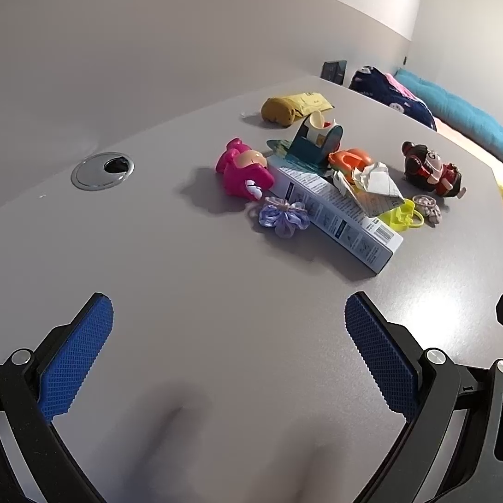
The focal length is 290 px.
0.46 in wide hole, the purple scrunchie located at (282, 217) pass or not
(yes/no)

No

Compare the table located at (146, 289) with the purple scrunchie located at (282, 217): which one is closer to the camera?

table

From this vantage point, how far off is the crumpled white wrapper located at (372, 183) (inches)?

8.0

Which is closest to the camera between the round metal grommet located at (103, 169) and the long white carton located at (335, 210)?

long white carton

